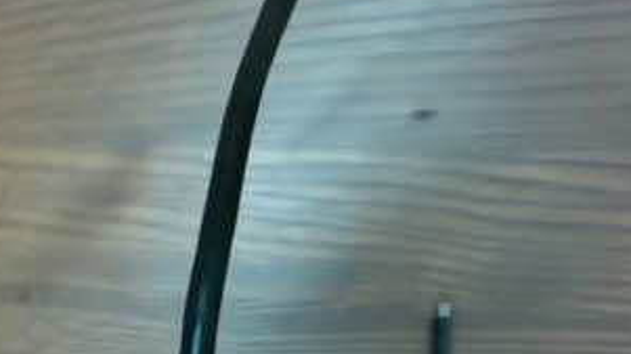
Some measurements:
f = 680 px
what's the real distance the small plug at [441, 311] to the point at [332, 285]
A. 163 mm
B. 29 mm
C. 52 mm
D. 92 mm
Answer: C
Give me the range from the camera to the point at [397, 329].
A. 331 mm
B. 194 mm
Answer: A
how far away is the small plug at [441, 311] from the camera in this shot
A. 1216 mm
B. 330 mm
C. 633 mm
D. 2336 mm
Answer: B
At what distance from the camera does the point at [455, 210] appear?
A. 2922 mm
B. 682 mm
C. 330 mm
D. 1412 mm
Answer: C
what is distance between the point at [588, 130] and the point at [455, 210]
A. 17 mm
B. 34 mm
C. 66 mm
Answer: C
Please give distance of the point at [397, 329] from the point at [120, 311].
A. 23 mm
B. 138 mm
C. 76 mm
D. 42 mm
Answer: B
From this vantage point, how far off is the point at [464, 294]?
A. 330 mm
B. 654 mm
C. 2573 mm
D. 1297 mm
Answer: A
Looking at this photo, what's the depth of the point at [19, 319]?
A. 75 mm
B. 159 mm
C. 713 mm
D. 337 mm
Answer: D
